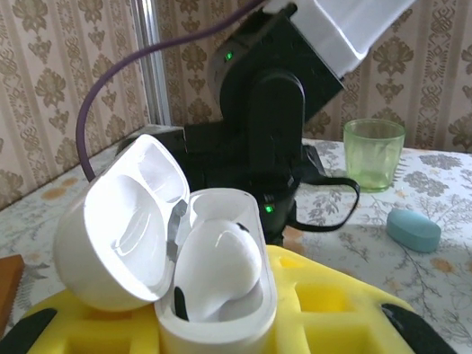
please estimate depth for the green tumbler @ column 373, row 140 approximately 18.7 in
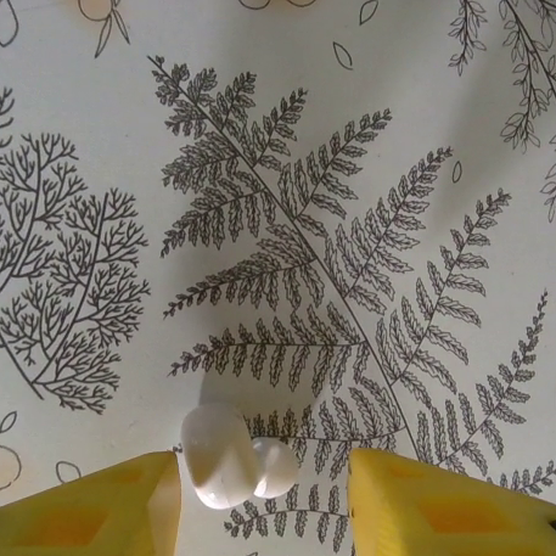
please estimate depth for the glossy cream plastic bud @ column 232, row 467 approximately 3.8 in
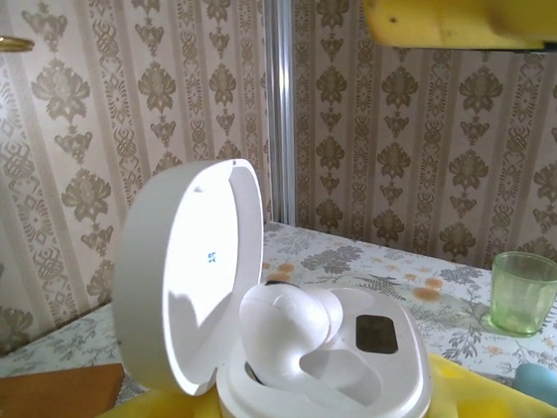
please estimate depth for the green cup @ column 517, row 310 approximately 18.9 in
